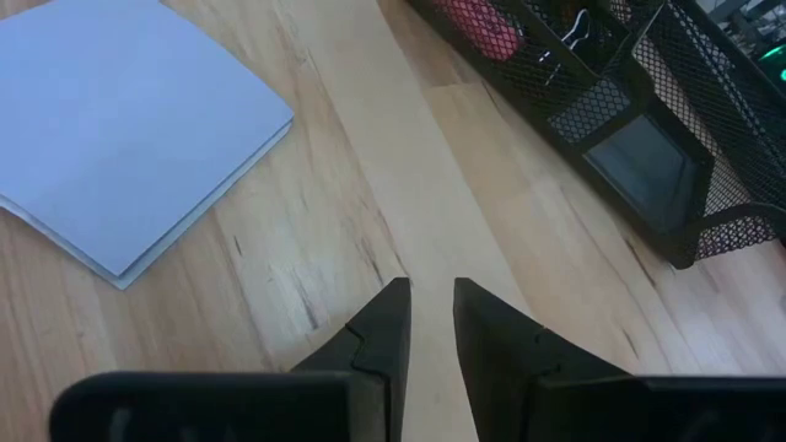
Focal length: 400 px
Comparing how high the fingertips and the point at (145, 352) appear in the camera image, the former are higher.
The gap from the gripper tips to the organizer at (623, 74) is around 13.0 cm.
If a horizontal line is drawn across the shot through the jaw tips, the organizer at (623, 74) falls above it.
